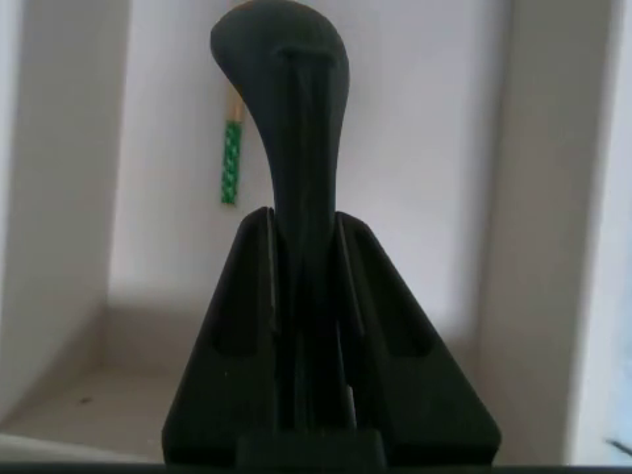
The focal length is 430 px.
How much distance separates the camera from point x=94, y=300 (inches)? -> 14.2
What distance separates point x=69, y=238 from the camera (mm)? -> 322
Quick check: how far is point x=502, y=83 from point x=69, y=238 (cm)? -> 36.3
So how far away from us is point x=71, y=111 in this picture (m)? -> 0.309
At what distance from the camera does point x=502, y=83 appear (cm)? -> 35.1
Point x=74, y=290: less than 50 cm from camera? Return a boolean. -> True
